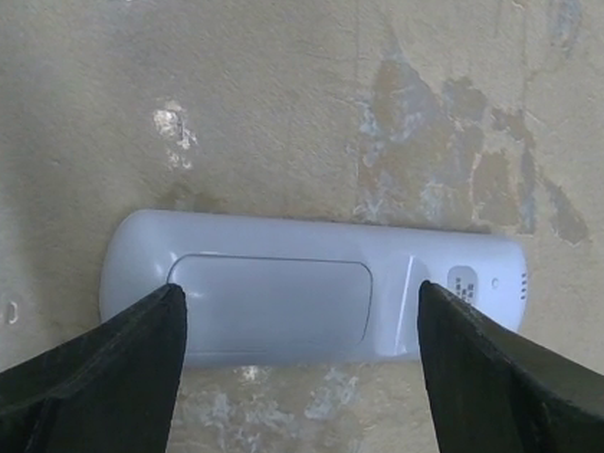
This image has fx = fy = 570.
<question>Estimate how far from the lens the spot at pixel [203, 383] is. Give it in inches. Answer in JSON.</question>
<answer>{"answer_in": 7.1}</answer>
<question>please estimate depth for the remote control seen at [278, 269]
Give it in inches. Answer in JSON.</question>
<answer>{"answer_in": 6.4}</answer>
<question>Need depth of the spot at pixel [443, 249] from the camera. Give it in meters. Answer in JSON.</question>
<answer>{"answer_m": 0.182}</answer>
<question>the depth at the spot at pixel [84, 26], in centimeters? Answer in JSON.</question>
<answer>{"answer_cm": 15.3}</answer>
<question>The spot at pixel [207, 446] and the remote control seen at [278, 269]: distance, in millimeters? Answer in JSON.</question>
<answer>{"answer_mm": 67}</answer>
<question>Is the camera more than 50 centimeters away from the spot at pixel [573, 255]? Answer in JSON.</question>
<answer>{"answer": false}</answer>
